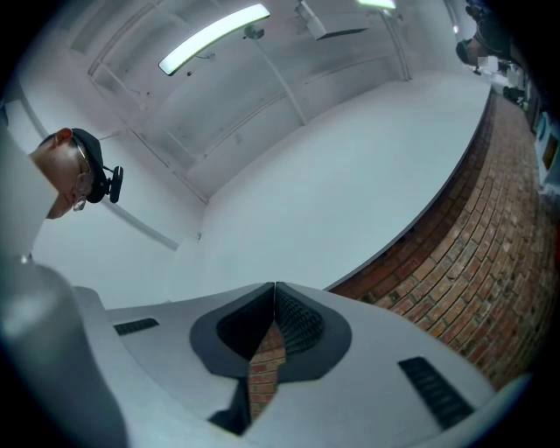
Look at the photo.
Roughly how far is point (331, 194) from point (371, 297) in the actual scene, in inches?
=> Close to 20.5 in.
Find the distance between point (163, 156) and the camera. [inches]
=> It's about 51.8 in away.
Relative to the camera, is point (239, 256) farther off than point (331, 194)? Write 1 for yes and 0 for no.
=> 1
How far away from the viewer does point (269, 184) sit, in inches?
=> 41.9 in.
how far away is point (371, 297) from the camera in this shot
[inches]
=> 17.3 in, roughly.
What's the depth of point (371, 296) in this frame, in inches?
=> 17.4 in from the camera.
